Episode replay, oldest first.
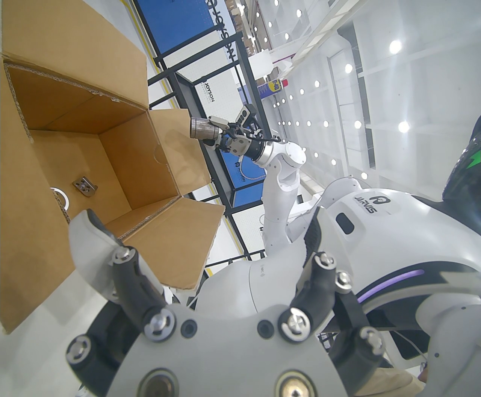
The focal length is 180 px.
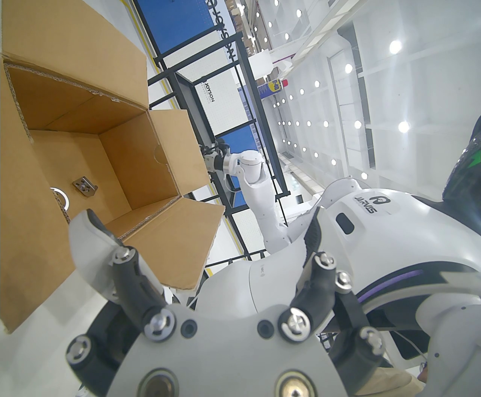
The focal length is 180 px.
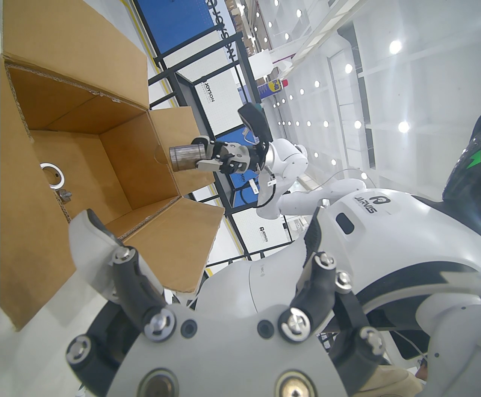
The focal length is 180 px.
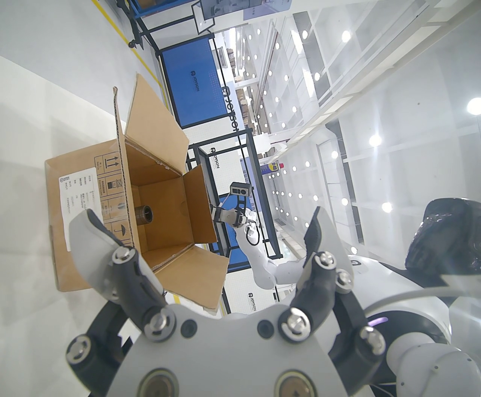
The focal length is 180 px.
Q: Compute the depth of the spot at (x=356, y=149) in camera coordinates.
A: about 4476 millimetres
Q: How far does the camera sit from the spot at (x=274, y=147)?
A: about 6172 millimetres
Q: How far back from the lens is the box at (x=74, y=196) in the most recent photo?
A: about 293 millimetres
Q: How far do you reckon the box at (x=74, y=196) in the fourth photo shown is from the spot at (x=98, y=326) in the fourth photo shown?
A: about 313 millimetres
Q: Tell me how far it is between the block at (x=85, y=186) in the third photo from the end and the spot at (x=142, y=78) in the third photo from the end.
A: about 272 millimetres
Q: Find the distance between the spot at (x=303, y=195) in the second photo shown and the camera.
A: about 6172 millimetres
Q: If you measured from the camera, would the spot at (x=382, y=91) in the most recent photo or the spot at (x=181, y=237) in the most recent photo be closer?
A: the spot at (x=181, y=237) in the most recent photo
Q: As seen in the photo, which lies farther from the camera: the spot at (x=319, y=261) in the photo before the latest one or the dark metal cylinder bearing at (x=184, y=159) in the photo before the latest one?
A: the dark metal cylinder bearing at (x=184, y=159) in the photo before the latest one
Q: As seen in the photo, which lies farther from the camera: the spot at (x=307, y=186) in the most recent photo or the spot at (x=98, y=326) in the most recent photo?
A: the spot at (x=307, y=186) in the most recent photo
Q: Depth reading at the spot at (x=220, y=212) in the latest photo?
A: about 578 millimetres
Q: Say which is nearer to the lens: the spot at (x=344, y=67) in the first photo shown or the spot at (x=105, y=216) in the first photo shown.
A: the spot at (x=105, y=216) in the first photo shown
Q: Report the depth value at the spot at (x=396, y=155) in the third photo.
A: about 3992 millimetres
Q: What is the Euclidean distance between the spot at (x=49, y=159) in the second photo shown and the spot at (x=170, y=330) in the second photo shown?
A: about 428 millimetres
